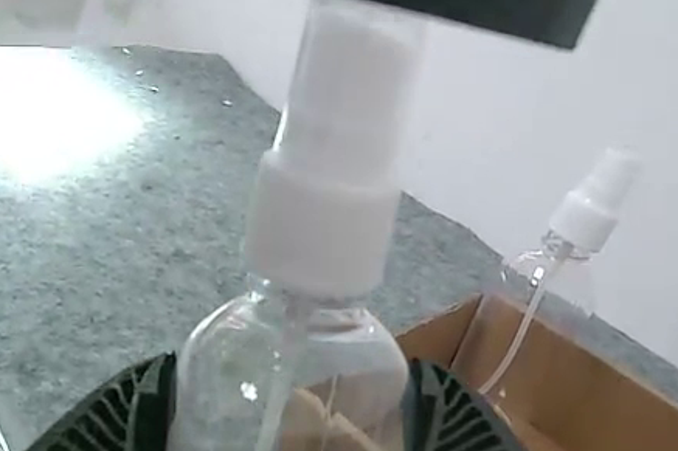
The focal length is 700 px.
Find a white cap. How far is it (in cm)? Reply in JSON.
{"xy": [585, 217], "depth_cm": 27.5}
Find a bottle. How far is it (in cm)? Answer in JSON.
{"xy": [554, 270], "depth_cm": 28.7}
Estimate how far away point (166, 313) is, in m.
0.350
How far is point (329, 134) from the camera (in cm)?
10.3
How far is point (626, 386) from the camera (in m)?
0.313
